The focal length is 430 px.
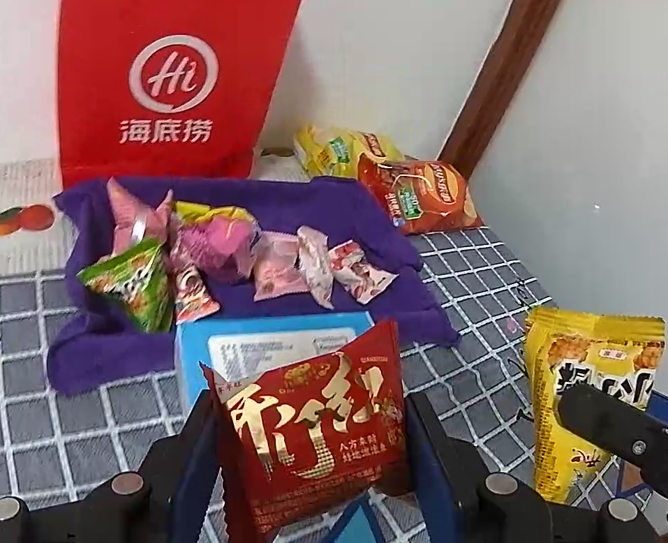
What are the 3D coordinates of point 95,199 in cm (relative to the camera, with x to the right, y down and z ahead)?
(-23.5, -7.5, 37.6)

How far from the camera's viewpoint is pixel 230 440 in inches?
3.84

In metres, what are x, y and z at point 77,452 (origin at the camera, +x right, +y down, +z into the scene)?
(-0.179, 0.126, 0.242)

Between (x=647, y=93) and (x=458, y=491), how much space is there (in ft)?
2.343

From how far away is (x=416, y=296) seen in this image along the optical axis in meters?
0.439

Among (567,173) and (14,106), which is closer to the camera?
(14,106)

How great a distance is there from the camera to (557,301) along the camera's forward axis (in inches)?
28.17

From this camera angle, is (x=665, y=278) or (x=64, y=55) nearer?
(x=64, y=55)

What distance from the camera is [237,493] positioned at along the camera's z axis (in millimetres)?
95

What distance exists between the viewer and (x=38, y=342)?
0.285m

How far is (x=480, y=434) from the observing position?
37.6cm

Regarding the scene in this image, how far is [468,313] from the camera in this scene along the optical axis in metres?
0.491

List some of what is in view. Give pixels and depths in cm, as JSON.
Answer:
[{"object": "purple cloth", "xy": [285, 205], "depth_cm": 49.8}, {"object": "red paper bag", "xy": [174, 66], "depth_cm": 34.9}, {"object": "desk", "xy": [33, 366], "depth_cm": 27.0}, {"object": "red snack packet", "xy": [317, 440], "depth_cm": 9.5}, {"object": "blue box", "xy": [272, 345], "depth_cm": 29.9}]

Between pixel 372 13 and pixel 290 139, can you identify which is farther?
pixel 290 139

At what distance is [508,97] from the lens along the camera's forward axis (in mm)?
716

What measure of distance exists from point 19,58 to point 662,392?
3.362 feet

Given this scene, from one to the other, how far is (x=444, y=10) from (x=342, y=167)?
0.328m
